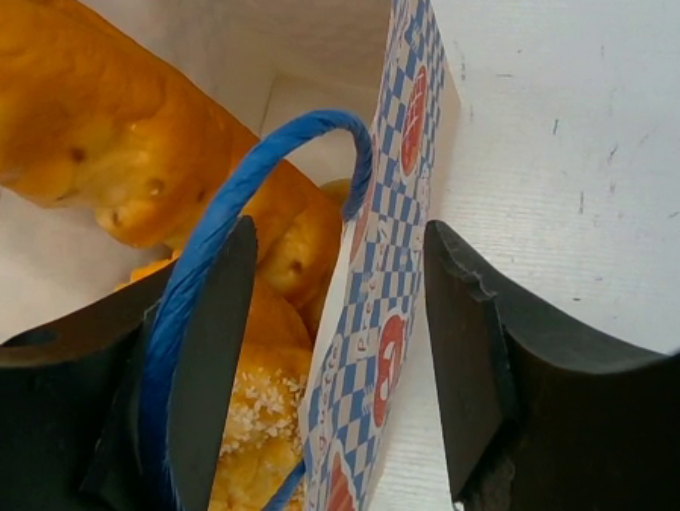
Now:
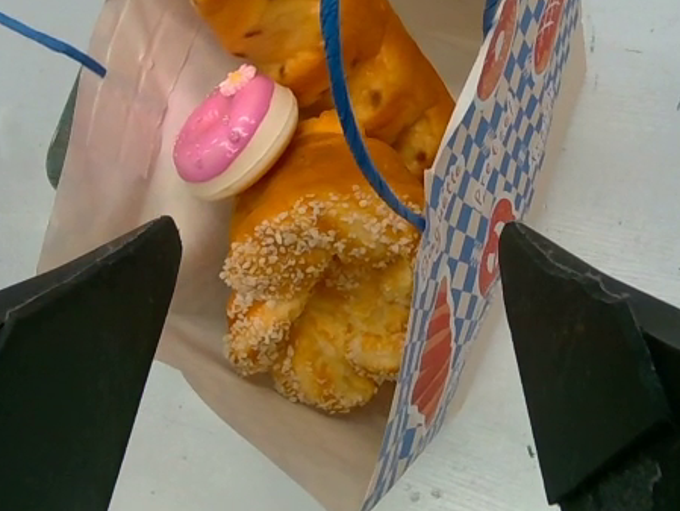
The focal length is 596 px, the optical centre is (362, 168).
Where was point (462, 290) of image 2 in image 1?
[357, 446]
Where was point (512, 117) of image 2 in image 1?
[387, 238]
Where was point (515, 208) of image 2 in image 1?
[403, 312]
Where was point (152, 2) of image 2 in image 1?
out of view
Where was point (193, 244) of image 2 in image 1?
hidden
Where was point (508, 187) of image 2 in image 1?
[392, 303]
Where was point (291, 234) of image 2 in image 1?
hidden
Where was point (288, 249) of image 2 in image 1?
hidden
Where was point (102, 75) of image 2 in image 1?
out of view
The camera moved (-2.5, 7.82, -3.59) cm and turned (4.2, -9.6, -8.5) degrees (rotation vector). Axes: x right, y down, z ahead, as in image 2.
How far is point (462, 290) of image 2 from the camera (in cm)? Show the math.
Match in image 1: (357, 446)
Lens distortion: small
Without the rotation = (357, 446) rotated by (-4.2, 9.6, 8.5) degrees = (412, 507)
Shift in y = 507 - 290 = 217 px
Pixels from centre = 507 - 168 = 339 px
Depth = (focal length * move down - pixels from centre * move ahead) / shift = (596 * 7.82 - 339 * (-3.59)) / 217 = (4660.72 - (-1217.01)) / 217 = 5877.73 / 217 = 27.1 cm
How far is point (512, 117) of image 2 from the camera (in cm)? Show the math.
Match in image 1: (387, 238)
Lens distortion: small
Without the rotation = (387, 238) rotated by (-4.2, 9.6, 8.5) degrees = (475, 295)
Shift in y = 295 - 117 = 178 px
Pixels from centre = 295 - 168 = 127 px
Depth = (focal length * move down - pixels from centre * move ahead) / shift = (596 * 7.82 - 127 * (-3.59)) / 178 = (4660.72 - (-455.93)) / 178 = 5116.65 / 178 = 28.7 cm
